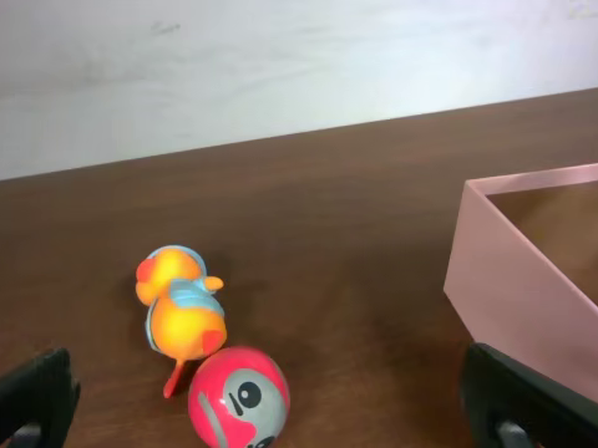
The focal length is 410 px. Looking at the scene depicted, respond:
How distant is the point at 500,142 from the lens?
0.552 meters

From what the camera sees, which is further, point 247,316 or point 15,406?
point 247,316

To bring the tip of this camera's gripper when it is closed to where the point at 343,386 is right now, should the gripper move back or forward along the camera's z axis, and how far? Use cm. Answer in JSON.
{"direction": "forward", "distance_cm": 17.3}

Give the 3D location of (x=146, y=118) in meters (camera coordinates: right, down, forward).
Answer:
(-0.223, -0.154, 0.576)

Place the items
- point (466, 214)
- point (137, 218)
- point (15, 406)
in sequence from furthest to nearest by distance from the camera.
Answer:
point (137, 218) → point (466, 214) → point (15, 406)

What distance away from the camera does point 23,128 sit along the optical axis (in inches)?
21.41

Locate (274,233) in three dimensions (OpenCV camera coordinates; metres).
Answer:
(-0.026, 0.010, 0.415)

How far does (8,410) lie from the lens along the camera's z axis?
68 millimetres

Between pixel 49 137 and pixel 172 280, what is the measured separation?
411 millimetres

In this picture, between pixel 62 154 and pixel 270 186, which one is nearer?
pixel 270 186

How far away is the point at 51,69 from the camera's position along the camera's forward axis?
0.514 m

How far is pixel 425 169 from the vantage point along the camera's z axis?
0.504 metres

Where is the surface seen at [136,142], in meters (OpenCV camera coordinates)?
(-0.244, -0.122, 0.590)

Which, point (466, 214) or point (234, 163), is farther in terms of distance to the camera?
point (234, 163)

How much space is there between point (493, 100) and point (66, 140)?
2.188 feet

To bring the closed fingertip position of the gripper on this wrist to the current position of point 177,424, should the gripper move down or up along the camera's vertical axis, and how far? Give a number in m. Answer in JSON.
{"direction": "down", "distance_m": 0.094}

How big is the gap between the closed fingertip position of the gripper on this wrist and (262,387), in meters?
0.134

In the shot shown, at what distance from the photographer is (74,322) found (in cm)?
32.7

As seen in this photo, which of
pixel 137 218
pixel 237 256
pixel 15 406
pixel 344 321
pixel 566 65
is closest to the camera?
pixel 15 406

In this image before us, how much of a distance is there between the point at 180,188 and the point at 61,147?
0.216 m

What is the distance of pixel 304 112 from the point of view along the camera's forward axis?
621mm

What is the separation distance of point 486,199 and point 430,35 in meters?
0.434

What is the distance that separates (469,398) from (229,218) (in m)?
0.370

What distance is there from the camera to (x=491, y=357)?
87mm

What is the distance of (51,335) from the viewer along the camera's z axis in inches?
12.45

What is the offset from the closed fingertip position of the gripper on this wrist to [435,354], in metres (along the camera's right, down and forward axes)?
(0.101, 0.056, 0.191)

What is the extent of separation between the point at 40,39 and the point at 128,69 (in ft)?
0.363
